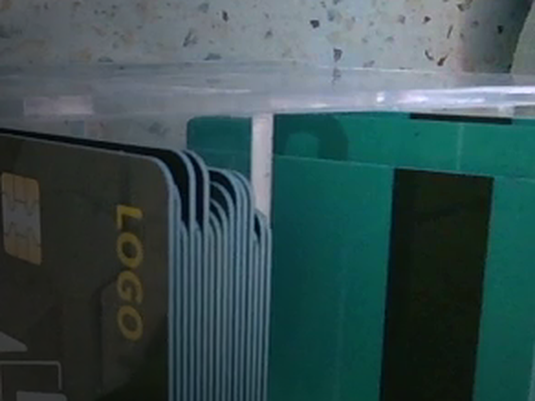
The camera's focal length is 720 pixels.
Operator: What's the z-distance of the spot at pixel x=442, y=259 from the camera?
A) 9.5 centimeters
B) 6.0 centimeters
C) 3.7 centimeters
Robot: A
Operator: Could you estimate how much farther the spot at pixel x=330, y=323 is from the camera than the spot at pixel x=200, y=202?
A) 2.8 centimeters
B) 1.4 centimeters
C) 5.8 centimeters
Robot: A
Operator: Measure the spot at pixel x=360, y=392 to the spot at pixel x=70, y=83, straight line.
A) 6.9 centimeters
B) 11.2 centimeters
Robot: A
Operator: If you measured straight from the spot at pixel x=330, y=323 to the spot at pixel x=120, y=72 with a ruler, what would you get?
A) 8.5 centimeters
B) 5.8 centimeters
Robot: B
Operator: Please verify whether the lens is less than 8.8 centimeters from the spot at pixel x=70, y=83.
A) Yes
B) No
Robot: B
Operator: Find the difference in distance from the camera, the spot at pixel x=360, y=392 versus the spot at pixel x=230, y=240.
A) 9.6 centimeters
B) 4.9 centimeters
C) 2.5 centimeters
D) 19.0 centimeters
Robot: C
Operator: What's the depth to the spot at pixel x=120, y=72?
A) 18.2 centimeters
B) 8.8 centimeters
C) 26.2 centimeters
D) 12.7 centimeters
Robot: D
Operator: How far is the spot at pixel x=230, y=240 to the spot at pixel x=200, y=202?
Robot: 0.6 centimeters.
